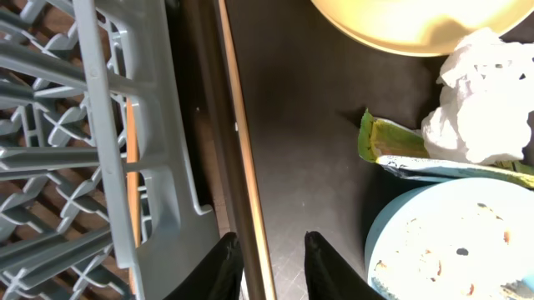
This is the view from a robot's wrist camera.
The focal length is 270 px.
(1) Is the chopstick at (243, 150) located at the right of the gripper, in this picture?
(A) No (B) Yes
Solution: (A) No
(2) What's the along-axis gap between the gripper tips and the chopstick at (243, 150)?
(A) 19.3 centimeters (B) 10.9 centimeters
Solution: (B) 10.9 centimeters
